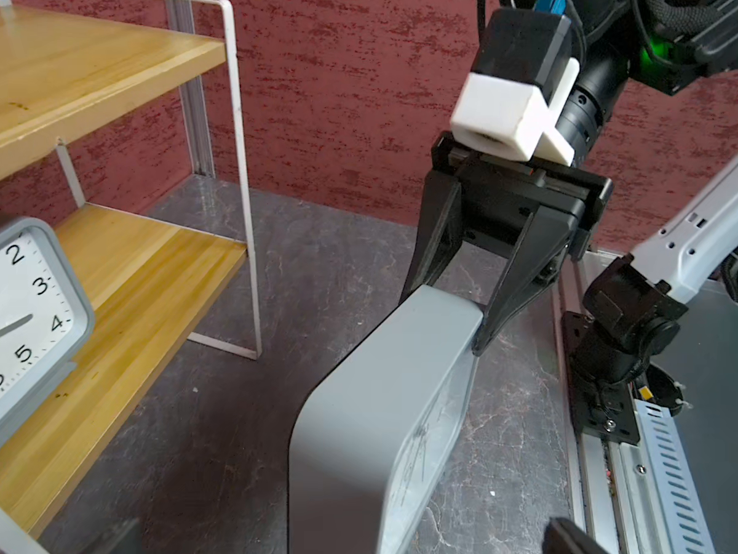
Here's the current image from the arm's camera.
Which has the lower depth value, pixel column 638, row 345 or pixel column 101, row 75?
Answer:
pixel column 101, row 75
depth check: pixel column 699, row 466 beyond pixel column 143, row 455? Reply YES or NO.
Answer:
YES
Now determine: pixel column 654, row 304 or pixel column 296, row 146, which is farther from the camera?
Answer:
pixel column 296, row 146
